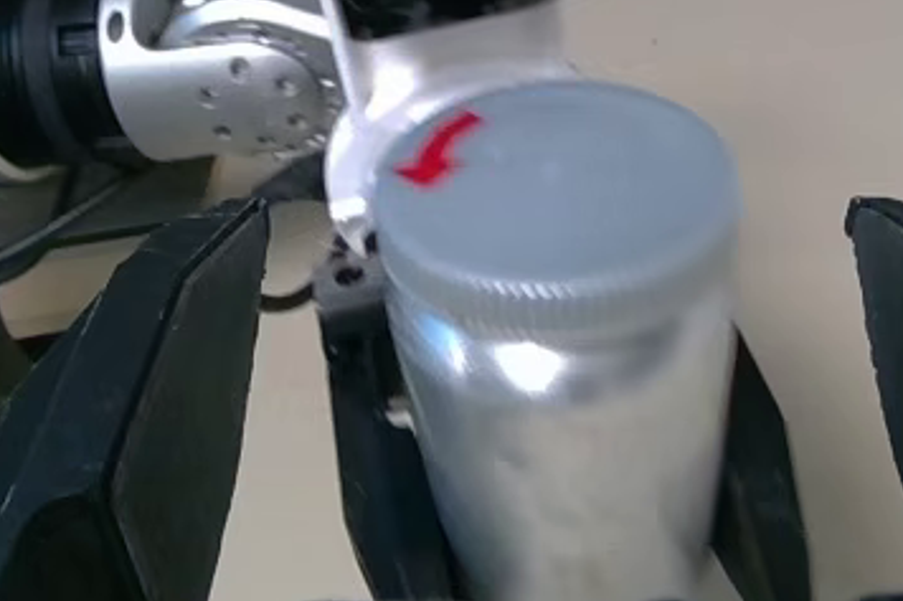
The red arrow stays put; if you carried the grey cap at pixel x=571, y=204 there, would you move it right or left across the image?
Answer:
left
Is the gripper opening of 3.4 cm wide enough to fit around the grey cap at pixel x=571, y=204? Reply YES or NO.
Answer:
NO
